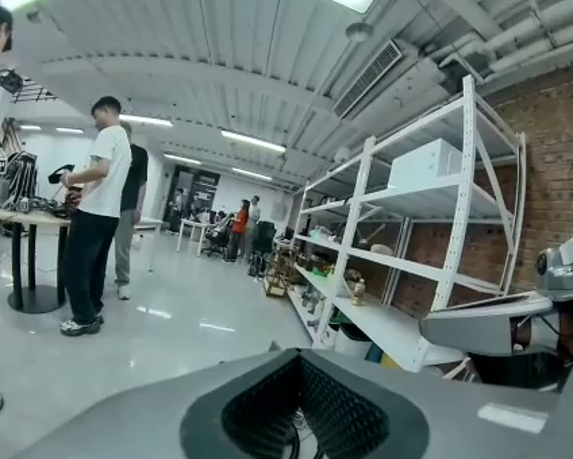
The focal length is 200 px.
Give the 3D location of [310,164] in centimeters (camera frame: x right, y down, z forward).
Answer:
(59.4, -169.3, 514.9)

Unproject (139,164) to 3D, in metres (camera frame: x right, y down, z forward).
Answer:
(-1.338, -0.623, 1.644)

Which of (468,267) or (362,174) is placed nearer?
(468,267)

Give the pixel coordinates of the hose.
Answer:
(302, 440)

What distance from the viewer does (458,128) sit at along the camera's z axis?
2.966ft

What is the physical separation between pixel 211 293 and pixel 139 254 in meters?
1.943

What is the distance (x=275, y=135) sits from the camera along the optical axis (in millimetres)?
4098

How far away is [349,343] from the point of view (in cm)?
115.2

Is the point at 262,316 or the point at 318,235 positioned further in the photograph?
the point at 318,235

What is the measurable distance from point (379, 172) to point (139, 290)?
287.6 centimetres

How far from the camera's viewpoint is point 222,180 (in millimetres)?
5463

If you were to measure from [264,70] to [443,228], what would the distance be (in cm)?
265.3

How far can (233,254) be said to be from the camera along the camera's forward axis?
4.878 meters

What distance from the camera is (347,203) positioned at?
5.723 ft

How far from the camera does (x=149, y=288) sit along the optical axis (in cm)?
213.5

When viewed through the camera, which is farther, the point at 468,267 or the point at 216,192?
the point at 216,192

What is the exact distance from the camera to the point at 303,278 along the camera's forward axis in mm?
3219

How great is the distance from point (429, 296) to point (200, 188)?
551.9 centimetres
